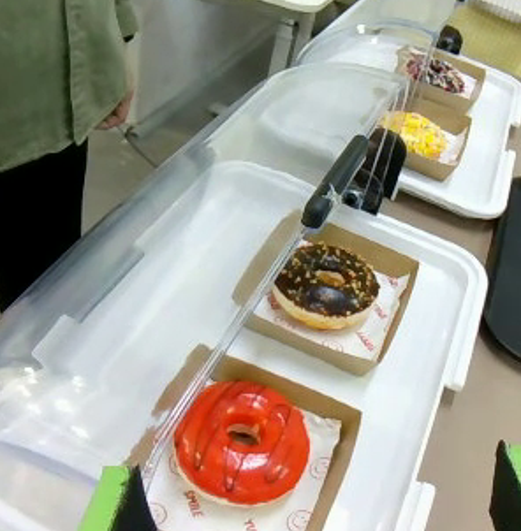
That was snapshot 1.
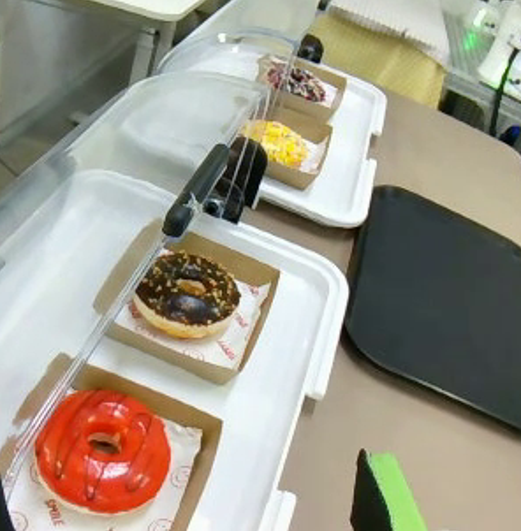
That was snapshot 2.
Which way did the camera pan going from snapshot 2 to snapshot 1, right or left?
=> Left.
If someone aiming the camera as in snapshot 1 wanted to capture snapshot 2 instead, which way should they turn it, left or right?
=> Right.
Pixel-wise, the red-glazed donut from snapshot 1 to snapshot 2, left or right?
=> Left.
